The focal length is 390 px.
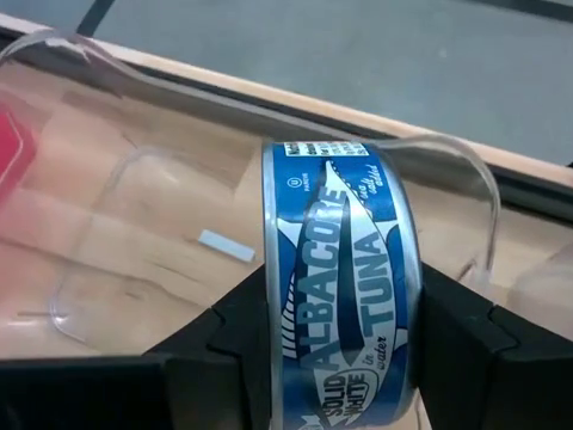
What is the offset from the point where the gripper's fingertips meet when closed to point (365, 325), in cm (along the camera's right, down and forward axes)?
(-0.1, 0.5, -2.8)

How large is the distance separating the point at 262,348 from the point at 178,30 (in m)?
1.565

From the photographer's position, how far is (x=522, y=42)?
4.067 ft

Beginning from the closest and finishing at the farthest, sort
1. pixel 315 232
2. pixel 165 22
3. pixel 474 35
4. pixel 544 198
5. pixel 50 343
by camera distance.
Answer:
pixel 315 232, pixel 544 198, pixel 50 343, pixel 474 35, pixel 165 22

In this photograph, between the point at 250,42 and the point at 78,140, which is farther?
the point at 250,42

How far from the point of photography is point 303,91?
1.274 m

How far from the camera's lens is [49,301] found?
0.913ft

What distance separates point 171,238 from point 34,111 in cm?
16.8

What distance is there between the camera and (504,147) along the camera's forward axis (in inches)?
44.34

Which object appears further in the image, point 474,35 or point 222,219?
point 474,35

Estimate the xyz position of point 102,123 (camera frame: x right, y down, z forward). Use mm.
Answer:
(-146, -73, 317)

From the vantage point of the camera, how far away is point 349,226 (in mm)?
83

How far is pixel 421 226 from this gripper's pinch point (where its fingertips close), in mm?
168

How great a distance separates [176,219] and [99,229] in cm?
5.7

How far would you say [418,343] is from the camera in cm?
8.4

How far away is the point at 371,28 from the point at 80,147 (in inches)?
49.71

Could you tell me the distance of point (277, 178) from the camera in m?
0.089

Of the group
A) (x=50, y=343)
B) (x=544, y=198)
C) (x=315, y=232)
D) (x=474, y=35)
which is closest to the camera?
(x=315, y=232)

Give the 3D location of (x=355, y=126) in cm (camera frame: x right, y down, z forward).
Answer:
(4.9, -6.2, 27.1)

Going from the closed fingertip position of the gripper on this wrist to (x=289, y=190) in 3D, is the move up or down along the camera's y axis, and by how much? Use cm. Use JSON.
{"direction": "up", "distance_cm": 2.3}

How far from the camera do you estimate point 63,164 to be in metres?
0.310

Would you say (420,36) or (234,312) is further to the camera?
(420,36)

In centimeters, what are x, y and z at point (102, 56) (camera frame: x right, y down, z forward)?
(-14.6, -12.6, 31.7)

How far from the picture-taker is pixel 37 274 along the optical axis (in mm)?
286

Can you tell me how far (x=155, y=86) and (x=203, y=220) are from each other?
115 millimetres

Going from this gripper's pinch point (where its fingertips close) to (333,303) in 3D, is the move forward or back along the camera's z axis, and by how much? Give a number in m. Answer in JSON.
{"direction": "back", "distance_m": 0.029}
